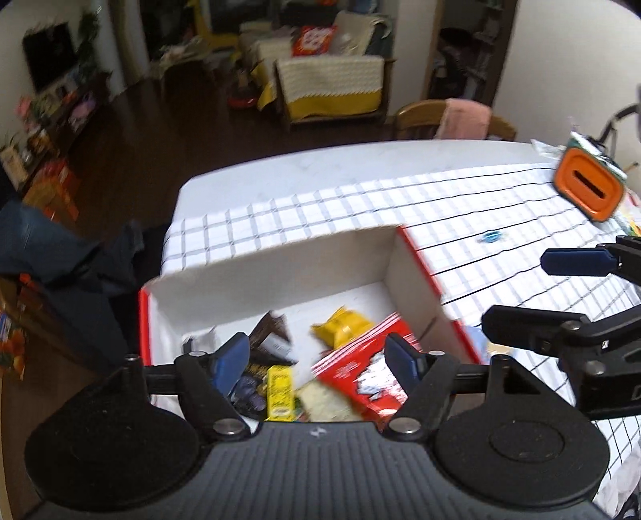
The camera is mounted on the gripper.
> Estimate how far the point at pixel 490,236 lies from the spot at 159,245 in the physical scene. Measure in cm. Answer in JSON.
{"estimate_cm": 84.8}
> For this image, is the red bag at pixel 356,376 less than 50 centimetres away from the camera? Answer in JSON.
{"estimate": true}
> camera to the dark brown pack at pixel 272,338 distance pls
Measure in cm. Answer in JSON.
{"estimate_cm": 30.8}
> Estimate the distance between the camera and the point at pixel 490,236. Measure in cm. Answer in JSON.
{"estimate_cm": 44.8}
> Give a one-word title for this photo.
Snacks
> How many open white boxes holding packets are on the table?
Just one
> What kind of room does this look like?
A living and dining area
